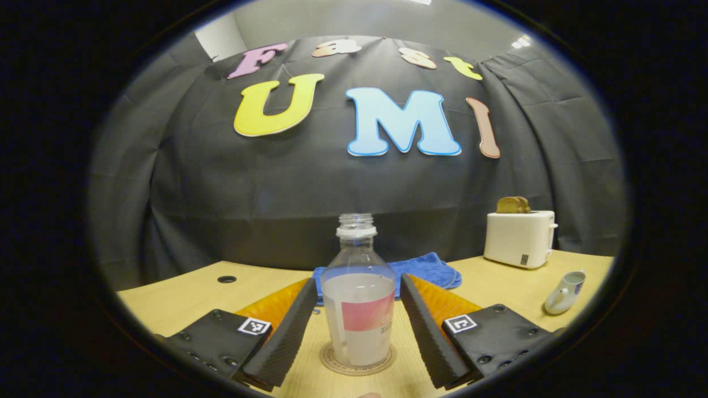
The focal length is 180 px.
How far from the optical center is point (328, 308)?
0.132 meters

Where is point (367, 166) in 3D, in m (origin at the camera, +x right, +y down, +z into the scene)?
(0.039, -0.105, 0.506)

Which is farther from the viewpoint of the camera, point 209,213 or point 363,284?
point 209,213

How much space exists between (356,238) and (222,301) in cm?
37.7

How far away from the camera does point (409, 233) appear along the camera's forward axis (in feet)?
1.632

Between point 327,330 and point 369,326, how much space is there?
0.542 ft

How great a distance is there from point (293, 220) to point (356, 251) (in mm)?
390

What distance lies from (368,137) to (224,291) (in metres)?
0.624

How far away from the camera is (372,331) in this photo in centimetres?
11.6

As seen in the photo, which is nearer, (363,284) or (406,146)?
(363,284)

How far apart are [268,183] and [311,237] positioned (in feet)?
0.728

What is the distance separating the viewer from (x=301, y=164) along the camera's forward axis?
501 mm

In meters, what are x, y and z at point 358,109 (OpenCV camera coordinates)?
(0.014, -0.333, 0.520)

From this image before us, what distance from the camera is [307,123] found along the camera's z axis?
51.4cm

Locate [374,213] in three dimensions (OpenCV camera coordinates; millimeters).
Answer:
(57, 47, 497)

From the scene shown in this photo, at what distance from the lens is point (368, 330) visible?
11.5cm

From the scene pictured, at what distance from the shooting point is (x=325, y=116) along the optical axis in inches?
20.40

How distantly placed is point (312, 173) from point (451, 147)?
45.9 cm

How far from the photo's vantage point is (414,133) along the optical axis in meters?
0.517

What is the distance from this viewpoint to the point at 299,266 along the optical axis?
49.2 centimetres
